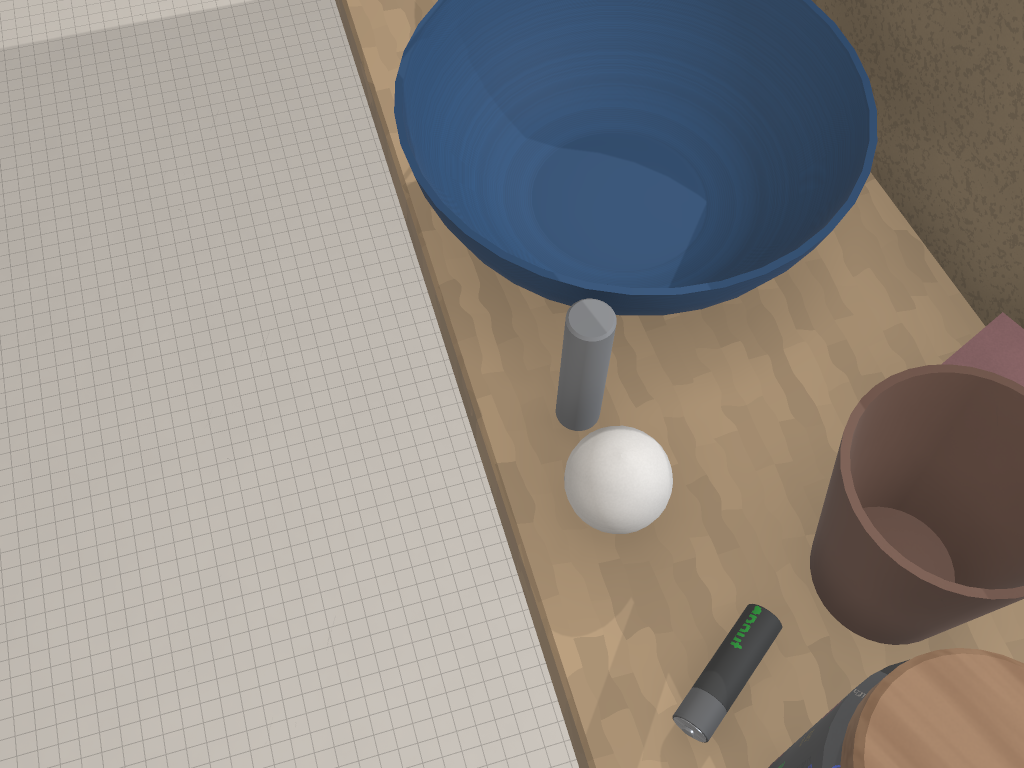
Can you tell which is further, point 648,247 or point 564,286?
point 648,247

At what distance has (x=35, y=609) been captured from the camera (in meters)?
1.13

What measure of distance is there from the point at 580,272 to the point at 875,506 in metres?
0.15

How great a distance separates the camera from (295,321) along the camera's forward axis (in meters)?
1.30

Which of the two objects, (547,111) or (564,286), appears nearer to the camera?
(564,286)

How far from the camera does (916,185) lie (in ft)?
1.59

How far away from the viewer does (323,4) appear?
1562 mm

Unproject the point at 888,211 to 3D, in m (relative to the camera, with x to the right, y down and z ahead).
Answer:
(0.169, -0.077, 0.501)

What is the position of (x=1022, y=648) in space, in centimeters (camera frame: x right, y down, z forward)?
(18.4, 9.5, 40.3)

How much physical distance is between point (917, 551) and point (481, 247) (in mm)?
197

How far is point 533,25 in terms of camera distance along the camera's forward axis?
50.2 centimetres

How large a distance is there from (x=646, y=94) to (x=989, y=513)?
24.3 cm

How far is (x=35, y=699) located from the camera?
1.08 metres

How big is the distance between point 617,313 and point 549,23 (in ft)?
0.53

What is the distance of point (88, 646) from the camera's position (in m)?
1.11

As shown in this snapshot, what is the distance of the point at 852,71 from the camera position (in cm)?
45.4

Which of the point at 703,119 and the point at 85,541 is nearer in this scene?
the point at 703,119
